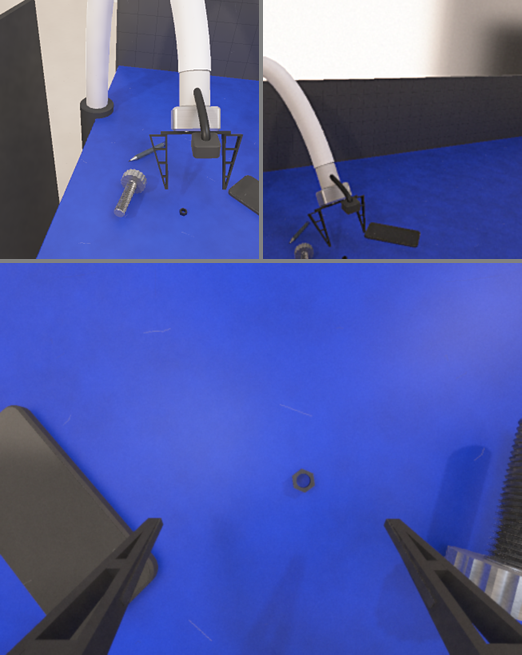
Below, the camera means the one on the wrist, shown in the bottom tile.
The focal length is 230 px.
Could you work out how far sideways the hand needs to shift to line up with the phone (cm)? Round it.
14 to the left
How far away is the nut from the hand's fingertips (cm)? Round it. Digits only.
5
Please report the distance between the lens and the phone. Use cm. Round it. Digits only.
16
